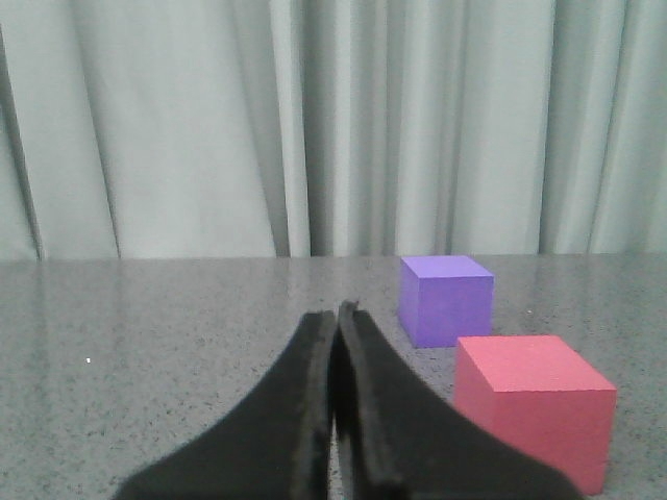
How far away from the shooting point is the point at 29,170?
24.31 inches

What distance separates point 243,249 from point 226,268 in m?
0.055

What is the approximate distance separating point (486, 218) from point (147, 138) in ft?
1.467

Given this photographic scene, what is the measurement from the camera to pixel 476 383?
263 mm

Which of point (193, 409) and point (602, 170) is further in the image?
point (602, 170)

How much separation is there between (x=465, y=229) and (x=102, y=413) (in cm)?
51.1

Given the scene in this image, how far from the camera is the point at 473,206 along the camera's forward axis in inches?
27.09

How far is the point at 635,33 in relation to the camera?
0.637 meters

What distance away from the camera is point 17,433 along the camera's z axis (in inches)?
11.76

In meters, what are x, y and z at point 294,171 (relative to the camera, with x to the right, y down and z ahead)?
(-0.050, -0.069, 0.635)

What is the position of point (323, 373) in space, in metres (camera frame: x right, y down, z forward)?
(-0.002, 0.026, 0.090)

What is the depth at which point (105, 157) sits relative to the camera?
2.078 ft

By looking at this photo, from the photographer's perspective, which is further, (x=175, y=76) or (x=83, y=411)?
(x=175, y=76)

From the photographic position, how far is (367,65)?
0.636 m

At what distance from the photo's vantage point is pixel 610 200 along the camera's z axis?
68.2 cm

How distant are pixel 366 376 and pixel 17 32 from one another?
2.167ft

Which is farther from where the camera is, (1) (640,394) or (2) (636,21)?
(2) (636,21)
